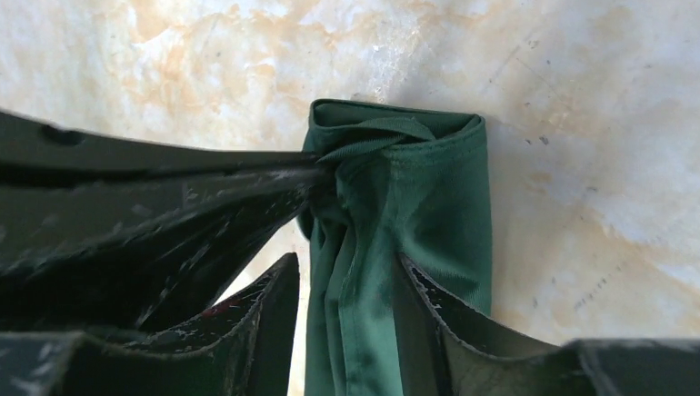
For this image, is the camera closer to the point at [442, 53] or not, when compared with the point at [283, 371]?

no

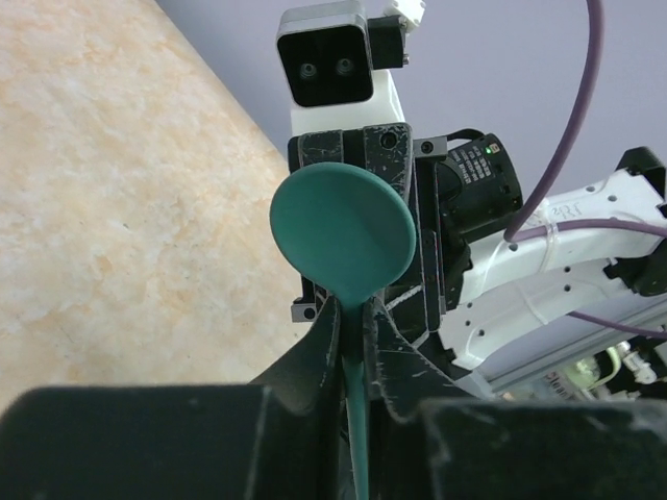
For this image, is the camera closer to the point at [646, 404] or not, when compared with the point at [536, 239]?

yes

